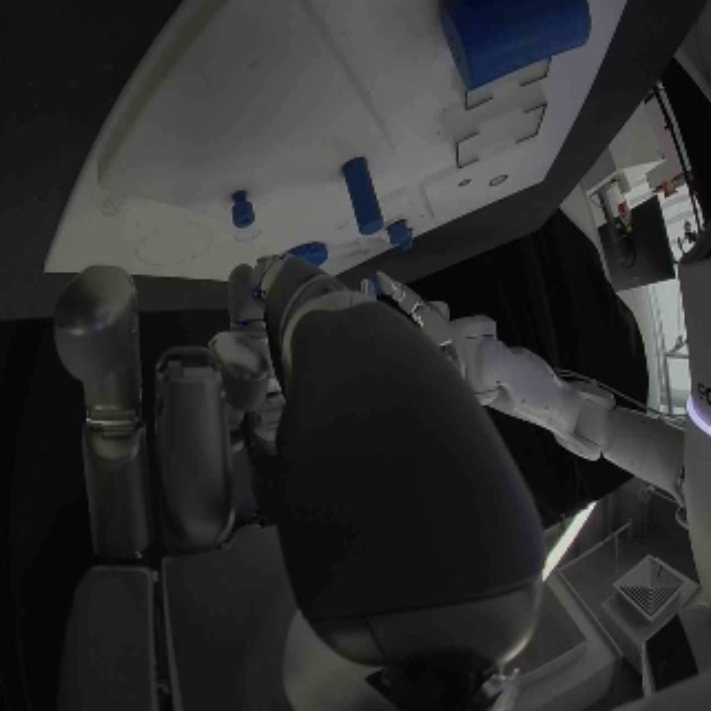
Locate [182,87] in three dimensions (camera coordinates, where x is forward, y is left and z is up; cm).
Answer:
(7.5, 5.8, 7.5)

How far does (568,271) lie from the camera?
1317 mm

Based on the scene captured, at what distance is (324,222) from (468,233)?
351 millimetres

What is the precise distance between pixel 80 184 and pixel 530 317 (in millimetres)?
1483

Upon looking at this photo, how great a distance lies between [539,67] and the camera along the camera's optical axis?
121mm

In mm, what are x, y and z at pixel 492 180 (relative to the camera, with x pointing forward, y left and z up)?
(278, -148, 144)

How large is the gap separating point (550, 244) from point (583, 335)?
0.400m

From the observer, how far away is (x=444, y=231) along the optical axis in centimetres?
43.9

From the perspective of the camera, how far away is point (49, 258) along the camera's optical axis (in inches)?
4.99

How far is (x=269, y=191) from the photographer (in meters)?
0.163

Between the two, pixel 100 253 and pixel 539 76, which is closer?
pixel 539 76

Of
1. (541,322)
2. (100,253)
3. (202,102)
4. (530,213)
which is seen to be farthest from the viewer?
(541,322)

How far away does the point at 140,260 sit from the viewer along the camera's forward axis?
189 millimetres

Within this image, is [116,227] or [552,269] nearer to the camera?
[116,227]

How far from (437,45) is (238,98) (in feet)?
0.321

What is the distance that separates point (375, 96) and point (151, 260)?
0.193 m

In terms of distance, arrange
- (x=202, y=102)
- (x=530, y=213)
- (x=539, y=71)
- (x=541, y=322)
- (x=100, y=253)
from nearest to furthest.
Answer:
(x=202, y=102), (x=539, y=71), (x=100, y=253), (x=530, y=213), (x=541, y=322)

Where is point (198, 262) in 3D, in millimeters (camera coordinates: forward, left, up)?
(239, 141, 68)

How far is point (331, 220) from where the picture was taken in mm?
260

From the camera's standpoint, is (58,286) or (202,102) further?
(58,286)

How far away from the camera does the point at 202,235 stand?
0.202 metres

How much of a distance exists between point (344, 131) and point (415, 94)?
0.160ft

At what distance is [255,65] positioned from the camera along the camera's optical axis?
3.24 inches
